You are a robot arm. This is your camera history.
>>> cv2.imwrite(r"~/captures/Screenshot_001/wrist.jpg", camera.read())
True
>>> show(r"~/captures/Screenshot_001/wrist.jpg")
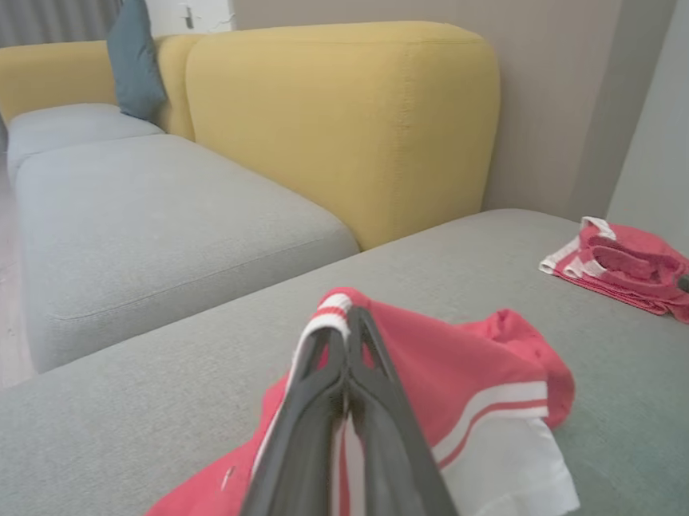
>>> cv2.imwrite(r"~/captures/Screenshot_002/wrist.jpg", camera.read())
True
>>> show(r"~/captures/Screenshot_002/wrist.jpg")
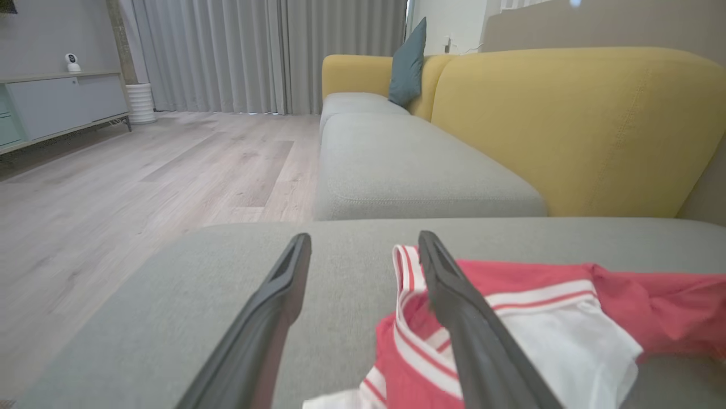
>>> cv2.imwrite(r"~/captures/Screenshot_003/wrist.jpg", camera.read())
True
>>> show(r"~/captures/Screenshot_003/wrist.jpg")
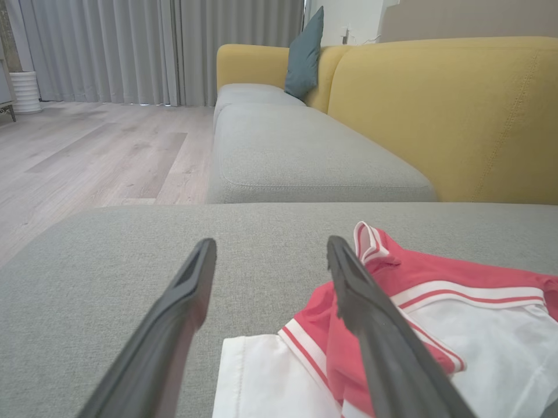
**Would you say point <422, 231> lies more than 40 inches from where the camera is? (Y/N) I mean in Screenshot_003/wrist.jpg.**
N

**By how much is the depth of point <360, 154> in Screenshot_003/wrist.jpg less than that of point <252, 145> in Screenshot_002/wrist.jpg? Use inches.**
55.6 inches

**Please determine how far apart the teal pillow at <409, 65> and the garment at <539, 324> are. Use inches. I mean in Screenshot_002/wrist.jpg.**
73.3 inches

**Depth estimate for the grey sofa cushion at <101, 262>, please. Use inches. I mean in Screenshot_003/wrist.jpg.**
11.9 inches

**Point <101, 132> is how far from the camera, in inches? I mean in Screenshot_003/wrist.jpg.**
85.0 inches

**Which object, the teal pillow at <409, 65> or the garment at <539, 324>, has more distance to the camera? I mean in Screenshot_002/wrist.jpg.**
the teal pillow

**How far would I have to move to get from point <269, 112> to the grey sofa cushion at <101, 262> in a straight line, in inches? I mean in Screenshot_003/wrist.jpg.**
41.9 inches

